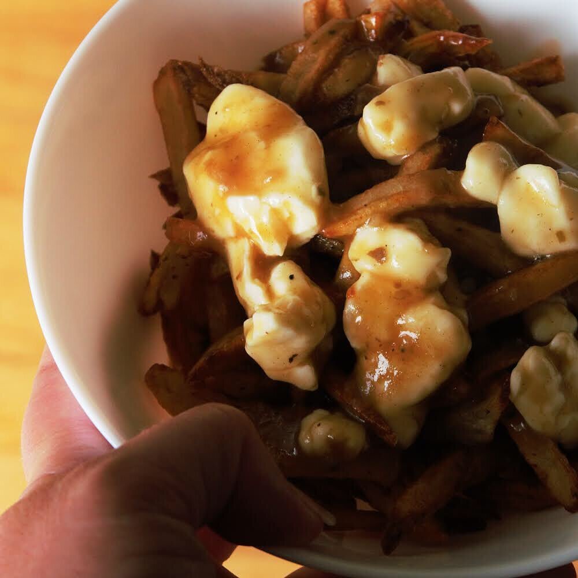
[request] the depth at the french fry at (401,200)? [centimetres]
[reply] 25.1 cm.
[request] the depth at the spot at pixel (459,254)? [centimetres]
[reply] 26.0 cm.
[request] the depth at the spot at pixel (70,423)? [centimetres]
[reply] 27.5 cm.
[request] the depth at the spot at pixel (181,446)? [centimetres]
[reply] 21.4 cm.
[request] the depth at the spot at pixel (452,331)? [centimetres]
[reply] 24.3 cm.
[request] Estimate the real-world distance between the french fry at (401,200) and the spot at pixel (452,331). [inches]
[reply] 1.4 in.
